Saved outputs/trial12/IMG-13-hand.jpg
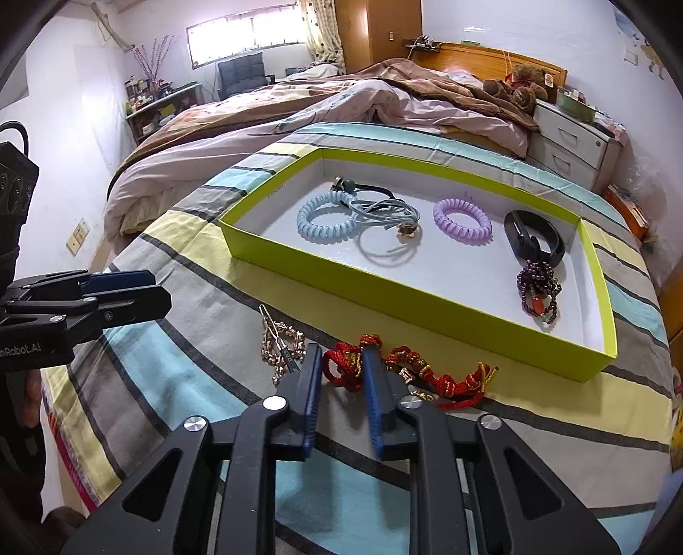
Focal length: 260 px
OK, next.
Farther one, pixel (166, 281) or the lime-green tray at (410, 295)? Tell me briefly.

Pixel (166, 281).

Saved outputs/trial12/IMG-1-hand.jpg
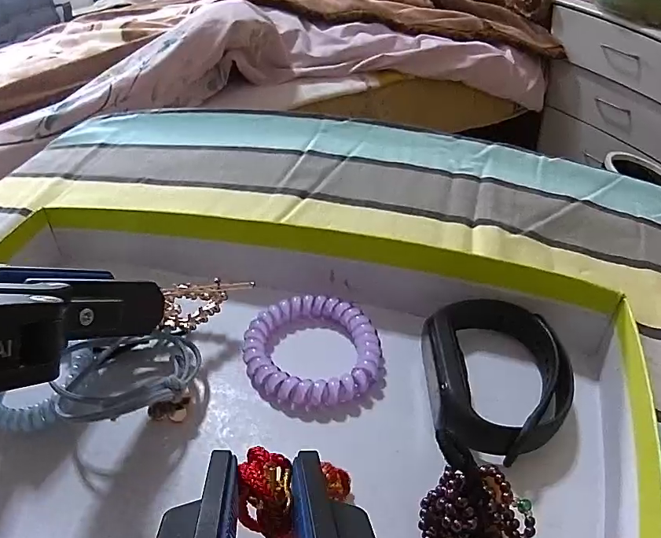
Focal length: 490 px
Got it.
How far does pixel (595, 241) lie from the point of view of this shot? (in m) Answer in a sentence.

I'd estimate 0.249 meters.

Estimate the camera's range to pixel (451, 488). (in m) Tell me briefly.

About 0.120 meters.

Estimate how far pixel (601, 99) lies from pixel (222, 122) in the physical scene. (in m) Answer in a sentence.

That's roughly 1.036 meters.

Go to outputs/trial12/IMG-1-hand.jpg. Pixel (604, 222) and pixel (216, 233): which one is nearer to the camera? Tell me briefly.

Going with pixel (216, 233).

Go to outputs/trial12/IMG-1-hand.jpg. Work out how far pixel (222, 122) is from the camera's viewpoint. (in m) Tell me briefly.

Somewhere near 0.370 meters.

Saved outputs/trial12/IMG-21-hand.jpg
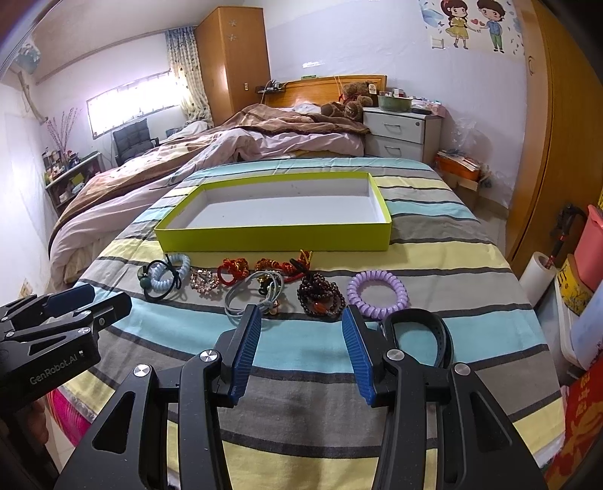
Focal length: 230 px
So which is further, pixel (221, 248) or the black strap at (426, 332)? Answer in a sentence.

Pixel (221, 248) is the more distant one.

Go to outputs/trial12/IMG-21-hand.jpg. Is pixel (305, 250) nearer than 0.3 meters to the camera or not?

yes

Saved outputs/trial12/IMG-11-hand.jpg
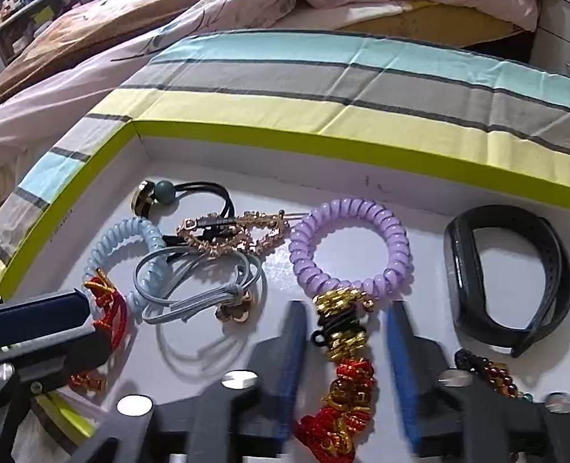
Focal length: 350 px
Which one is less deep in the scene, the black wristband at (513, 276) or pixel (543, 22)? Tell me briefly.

The black wristband at (513, 276), it seems.

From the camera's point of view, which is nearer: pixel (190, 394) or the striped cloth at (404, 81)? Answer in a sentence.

That's pixel (190, 394).

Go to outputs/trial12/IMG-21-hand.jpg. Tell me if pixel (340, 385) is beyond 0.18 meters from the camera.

no

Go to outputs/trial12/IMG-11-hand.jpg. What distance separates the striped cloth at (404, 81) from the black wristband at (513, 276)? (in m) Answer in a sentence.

It's about 0.168 meters.

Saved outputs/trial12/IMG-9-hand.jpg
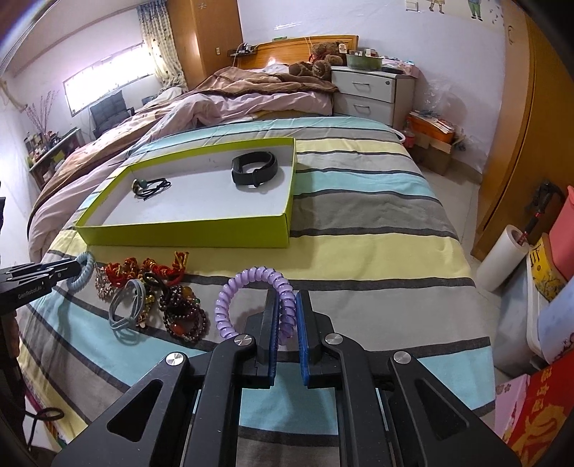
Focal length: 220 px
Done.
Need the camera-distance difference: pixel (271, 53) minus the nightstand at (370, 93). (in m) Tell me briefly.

0.614 meters farther.

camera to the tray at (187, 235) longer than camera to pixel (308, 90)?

no

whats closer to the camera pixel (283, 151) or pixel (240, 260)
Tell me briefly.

pixel (240, 260)

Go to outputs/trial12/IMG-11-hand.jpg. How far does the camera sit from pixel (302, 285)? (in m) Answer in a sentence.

That's 0.145 meters.

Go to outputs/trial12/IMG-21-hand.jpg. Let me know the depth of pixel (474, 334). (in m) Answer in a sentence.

It's about 0.140 meters away.

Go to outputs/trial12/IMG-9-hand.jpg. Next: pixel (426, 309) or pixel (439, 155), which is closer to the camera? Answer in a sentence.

It looks like pixel (426, 309) is nearer.

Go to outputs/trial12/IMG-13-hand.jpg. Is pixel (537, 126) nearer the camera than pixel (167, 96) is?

yes

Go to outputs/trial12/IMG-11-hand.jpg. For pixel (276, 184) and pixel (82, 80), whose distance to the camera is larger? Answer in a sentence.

It's pixel (82, 80).

